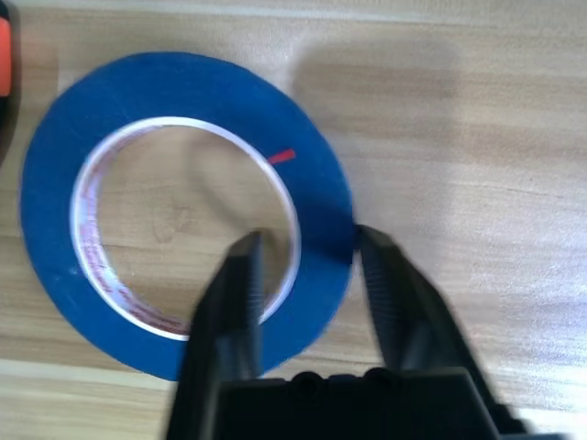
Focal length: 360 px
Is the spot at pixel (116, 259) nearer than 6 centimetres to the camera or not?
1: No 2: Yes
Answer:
1
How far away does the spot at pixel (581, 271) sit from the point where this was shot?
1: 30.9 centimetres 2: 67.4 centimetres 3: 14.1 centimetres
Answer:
3
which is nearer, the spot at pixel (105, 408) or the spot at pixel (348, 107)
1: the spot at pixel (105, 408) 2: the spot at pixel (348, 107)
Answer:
2
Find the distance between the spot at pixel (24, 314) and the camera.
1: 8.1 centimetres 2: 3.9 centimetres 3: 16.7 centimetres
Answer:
3
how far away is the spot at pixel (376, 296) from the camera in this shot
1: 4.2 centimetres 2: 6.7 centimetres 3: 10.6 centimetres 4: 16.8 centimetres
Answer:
3
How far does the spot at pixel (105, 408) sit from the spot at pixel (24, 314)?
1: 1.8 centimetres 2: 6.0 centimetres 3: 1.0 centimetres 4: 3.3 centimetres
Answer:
2
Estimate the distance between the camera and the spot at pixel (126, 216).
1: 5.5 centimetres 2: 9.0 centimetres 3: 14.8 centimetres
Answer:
3
